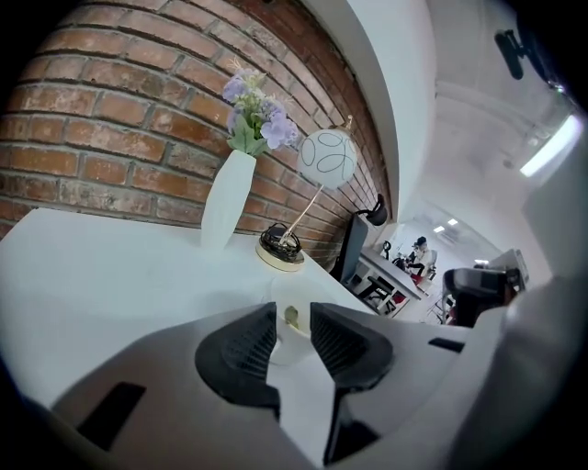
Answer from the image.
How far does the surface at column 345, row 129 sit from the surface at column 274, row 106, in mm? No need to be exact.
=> 171 mm
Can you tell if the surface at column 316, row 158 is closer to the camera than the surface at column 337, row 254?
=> yes
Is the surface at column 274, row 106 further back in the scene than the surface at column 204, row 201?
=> no
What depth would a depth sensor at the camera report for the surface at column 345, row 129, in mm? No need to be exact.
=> 253 mm
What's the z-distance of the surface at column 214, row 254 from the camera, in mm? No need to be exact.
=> 283 mm
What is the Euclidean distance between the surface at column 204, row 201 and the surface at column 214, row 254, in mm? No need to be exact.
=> 137 mm
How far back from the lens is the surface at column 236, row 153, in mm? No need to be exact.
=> 217 mm
